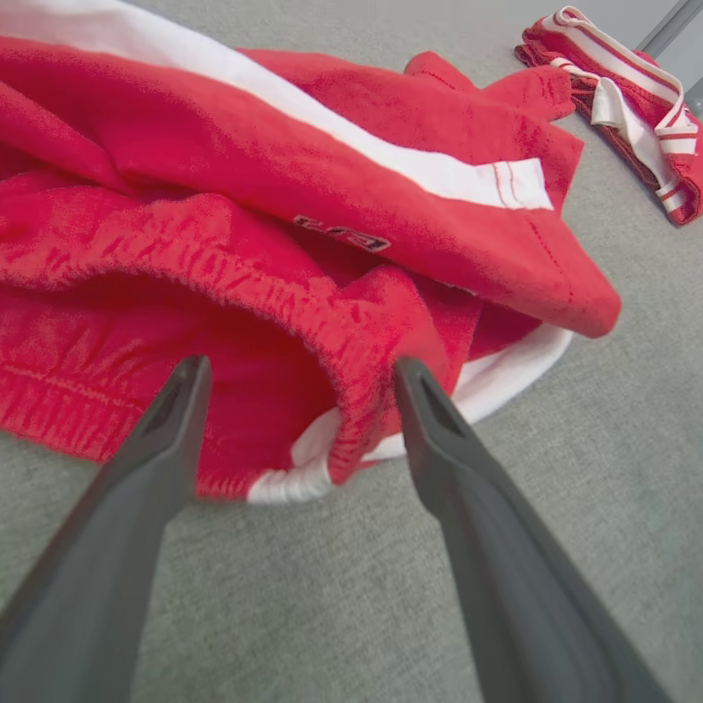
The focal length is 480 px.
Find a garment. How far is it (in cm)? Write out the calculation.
Position in the image: (629, 96)
Edges: (609, 142), (676, 79)
Apparent size = √((676 − 609)² + (142 − 79)²) = 92 px
True size ≈ 5.9 cm
Depth = focal length × true size / apparent size = 480 × 5.9 / 92 = 30.8 cm
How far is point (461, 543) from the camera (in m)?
0.07
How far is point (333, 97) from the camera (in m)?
0.17
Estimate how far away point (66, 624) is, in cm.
5.5
